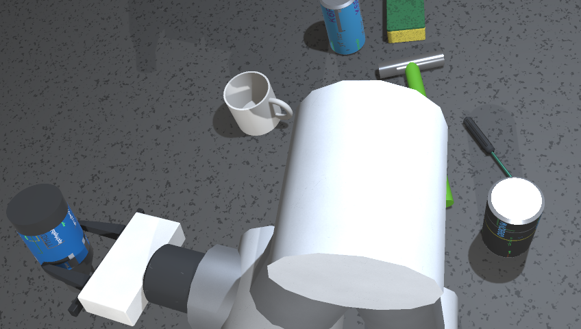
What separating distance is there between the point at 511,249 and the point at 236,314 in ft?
1.524

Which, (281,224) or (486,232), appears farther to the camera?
(486,232)

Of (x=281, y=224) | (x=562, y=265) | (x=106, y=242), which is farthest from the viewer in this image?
(x=106, y=242)

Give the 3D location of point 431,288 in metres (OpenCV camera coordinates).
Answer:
(0.073, 0.064, 0.283)

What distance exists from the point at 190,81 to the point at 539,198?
2.208ft

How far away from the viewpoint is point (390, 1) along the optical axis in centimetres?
100.0

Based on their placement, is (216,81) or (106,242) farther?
(216,81)

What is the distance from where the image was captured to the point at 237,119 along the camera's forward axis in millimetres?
939

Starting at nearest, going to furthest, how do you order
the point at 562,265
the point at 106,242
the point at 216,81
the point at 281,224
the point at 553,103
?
the point at 281,224
the point at 562,265
the point at 553,103
the point at 106,242
the point at 216,81

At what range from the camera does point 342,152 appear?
11.31 inches

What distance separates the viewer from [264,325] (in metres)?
0.393

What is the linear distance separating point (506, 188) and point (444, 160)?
41.0cm

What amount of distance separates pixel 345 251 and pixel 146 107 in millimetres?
870

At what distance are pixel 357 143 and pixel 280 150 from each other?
65.2cm

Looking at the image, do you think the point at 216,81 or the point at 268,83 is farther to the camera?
the point at 216,81

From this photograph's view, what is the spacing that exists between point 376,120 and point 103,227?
32.4 cm

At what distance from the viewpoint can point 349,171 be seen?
0.281 m

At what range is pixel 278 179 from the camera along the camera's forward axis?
0.910 metres

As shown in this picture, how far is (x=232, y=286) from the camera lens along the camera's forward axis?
1.390 feet

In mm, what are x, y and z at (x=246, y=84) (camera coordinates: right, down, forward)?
(-77, -141, 964)

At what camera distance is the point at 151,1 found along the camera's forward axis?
121.7 centimetres

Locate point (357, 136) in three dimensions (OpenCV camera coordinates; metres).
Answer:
(0.036, -0.015, 0.290)

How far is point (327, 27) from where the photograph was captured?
96.7 centimetres
